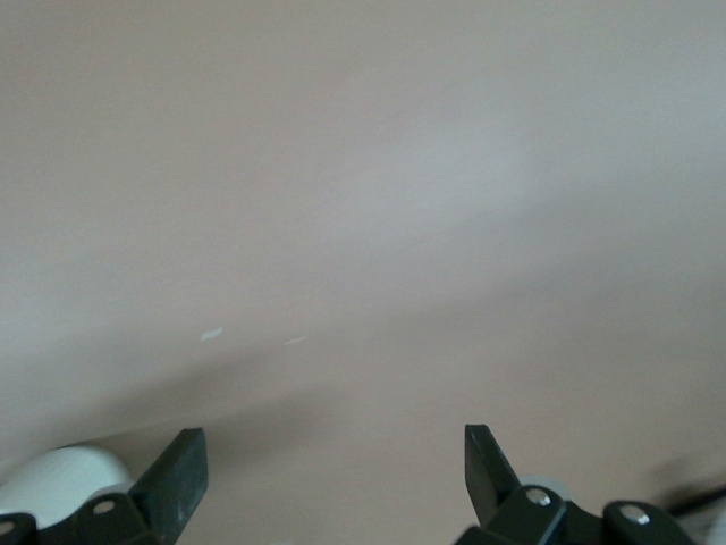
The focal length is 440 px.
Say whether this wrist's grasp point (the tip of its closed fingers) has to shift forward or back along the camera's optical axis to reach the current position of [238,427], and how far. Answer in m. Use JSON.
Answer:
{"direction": "forward", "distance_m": 0.196}

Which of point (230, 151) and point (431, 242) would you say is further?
point (431, 242)

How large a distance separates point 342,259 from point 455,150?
13.9 cm

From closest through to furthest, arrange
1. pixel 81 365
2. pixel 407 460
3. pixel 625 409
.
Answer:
pixel 81 365 → pixel 407 460 → pixel 625 409

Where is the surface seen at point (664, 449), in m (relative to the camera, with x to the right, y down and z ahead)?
(0.293, 0.172, 0.427)

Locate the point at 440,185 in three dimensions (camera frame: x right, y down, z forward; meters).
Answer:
(0.066, -0.078, 0.385)

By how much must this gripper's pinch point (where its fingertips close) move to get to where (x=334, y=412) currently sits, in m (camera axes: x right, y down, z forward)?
(-0.016, 0.058, 0.209)

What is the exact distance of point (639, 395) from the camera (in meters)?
0.421

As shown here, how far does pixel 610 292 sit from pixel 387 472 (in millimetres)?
267

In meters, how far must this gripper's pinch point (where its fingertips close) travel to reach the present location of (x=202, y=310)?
0.227

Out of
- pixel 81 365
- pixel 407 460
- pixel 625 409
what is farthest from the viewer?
pixel 625 409

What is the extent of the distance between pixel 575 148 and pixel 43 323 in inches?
18.69

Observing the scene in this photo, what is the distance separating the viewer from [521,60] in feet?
1.296

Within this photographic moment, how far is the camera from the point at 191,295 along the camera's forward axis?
0.352 m

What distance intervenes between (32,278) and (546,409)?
0.446 m

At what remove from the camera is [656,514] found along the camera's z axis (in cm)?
9.4

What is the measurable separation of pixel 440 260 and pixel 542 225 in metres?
0.103

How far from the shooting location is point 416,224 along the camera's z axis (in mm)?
382

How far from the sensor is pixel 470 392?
0.393 metres

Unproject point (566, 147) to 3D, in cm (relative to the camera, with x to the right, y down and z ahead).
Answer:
(18.6, -11.8, 40.4)

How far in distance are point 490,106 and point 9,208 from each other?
15.72 inches

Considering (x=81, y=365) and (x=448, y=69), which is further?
(x=448, y=69)

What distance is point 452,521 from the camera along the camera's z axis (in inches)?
15.41

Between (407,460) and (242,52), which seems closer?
(242,52)

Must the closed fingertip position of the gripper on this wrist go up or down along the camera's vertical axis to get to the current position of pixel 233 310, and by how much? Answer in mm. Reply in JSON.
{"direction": "up", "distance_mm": 30}

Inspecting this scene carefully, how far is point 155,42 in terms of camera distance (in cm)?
34.4

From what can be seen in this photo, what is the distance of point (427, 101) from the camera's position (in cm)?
38.1
